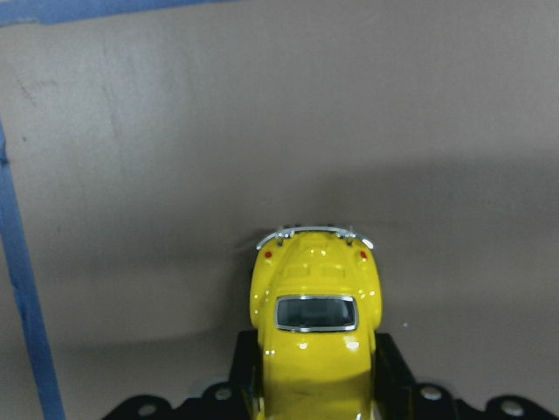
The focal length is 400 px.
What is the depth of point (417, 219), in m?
0.15
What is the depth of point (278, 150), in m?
0.15
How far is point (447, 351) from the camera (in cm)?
15.9
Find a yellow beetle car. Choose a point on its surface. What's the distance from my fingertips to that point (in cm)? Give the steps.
Where the fingertips would meet: at (313, 356), depth ≈ 16.0 cm
Yellow beetle car: at (315, 286), depth ≈ 12.8 cm
Ahead = object depth − fingertip depth = 12.8 − 16.0 = -3.2 cm
Right of the fingertips ≈ -0.2 cm
Down from the fingertips ≈ -3.4 cm
Straight-line distance = √(ahead² + right² + down²) = √((-3.2)² + (-0.2)² + (-3.4)²) = 4.7 cm
